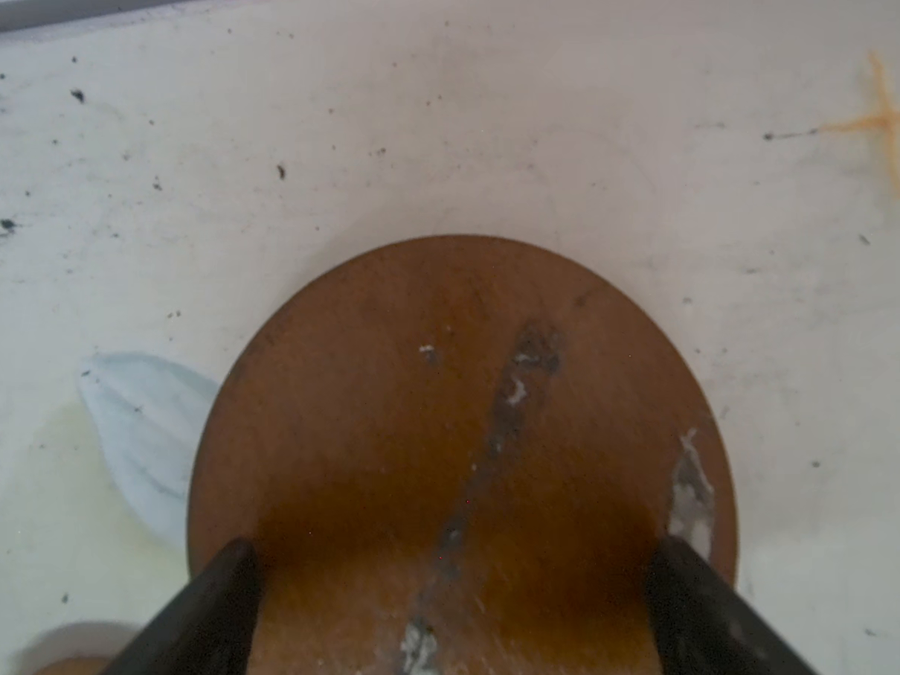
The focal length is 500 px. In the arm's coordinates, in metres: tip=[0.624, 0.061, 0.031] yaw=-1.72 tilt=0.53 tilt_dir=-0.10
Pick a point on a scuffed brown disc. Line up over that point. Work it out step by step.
Scuffed brown disc: at (454, 413)
Going straight down, the gripper lands at: (447, 558)
Error right in the image ≈ 0.001 m
Error up in the image ≈ 0.025 m
Image right, in the arm's axes = (cos(yaw), sin(yaw)) = (cos(-1.72), sin(-1.72)) = (-0.149, -0.989)
Image up, in the arm's axes = (-sin(yaw), cos(yaw)) = (0.989, -0.149)
Move = error right · image right + error up · image up = 0.001 · (-0.149, -0.989) + 0.025 · (0.989, -0.149) = (0.025, -0.005) m
New position = tip + move = (0.624, 0.061) + (0.025, -0.005) = (0.649, 0.056) m
Distance to move = √(0.025² + (-0.005)²) = 0.025 m
Lined up before moving (within 0.02 m)? 0.025 ≥ 0.02, so no
